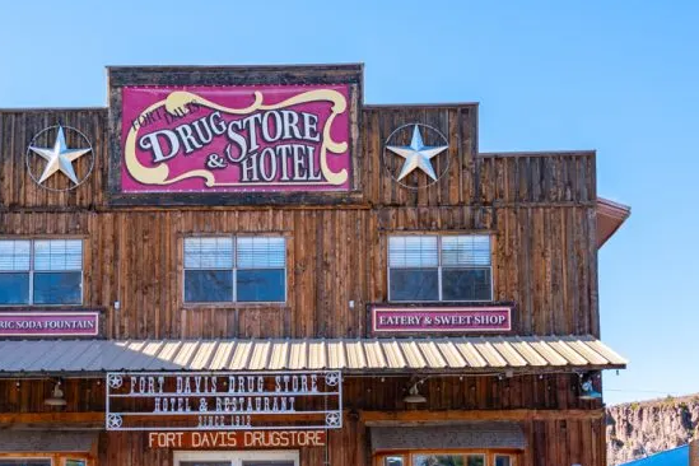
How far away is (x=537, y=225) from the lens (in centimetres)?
2046

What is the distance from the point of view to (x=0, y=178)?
2038 cm

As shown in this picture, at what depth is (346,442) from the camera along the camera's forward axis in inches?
766

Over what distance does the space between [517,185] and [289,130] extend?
378 cm

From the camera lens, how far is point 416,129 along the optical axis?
20687 mm

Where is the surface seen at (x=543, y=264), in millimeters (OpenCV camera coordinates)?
(3076, 503, 20347)

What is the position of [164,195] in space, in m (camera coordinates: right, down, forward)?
(-2.98, -0.61, 20.35)

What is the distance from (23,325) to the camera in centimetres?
1986

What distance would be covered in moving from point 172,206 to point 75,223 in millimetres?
1598

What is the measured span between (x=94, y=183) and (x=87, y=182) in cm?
13

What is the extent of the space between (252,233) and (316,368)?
3476mm

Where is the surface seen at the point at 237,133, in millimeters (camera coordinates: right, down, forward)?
(-1829, -1628, 20654)

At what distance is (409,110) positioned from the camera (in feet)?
68.2

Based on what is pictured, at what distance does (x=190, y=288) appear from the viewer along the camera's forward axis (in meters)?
20.2

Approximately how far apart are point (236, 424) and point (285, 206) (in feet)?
12.6

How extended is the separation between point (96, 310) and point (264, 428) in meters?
3.43

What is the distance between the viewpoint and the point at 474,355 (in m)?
18.7

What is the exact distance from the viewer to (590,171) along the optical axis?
2062 centimetres
